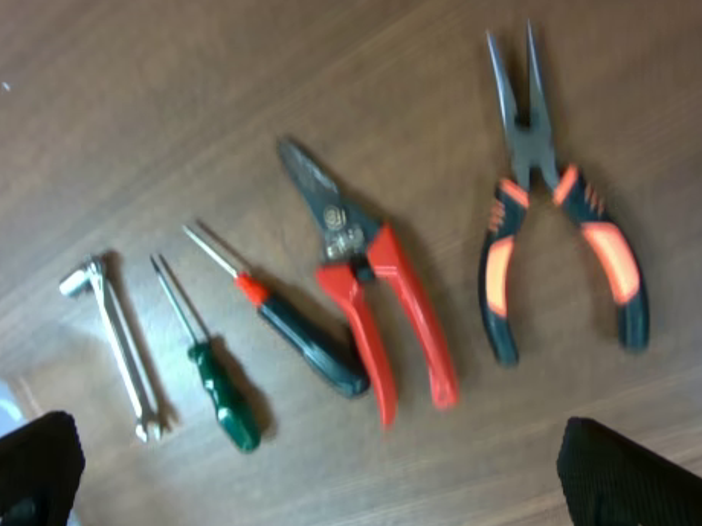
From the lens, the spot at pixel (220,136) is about 300 mm away.
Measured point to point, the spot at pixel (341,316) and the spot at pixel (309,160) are 91 mm apart.
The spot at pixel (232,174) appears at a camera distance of 300 mm.
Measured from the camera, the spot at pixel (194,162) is 306 mm away.
